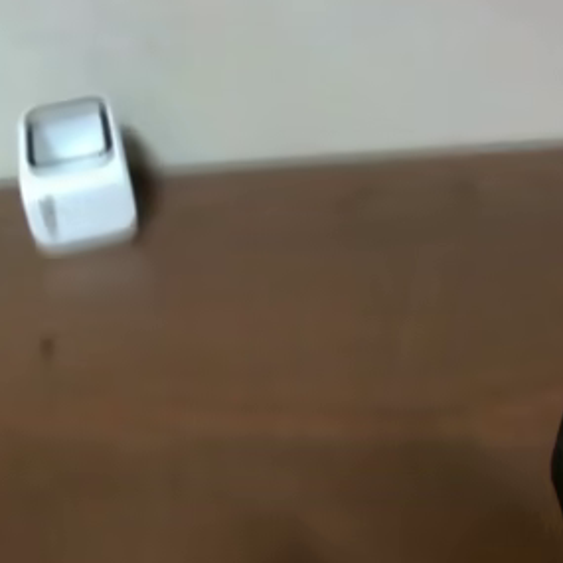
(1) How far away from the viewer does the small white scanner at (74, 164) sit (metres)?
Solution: Around 0.521 m.
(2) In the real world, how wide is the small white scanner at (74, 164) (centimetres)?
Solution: Around 8.6 cm.
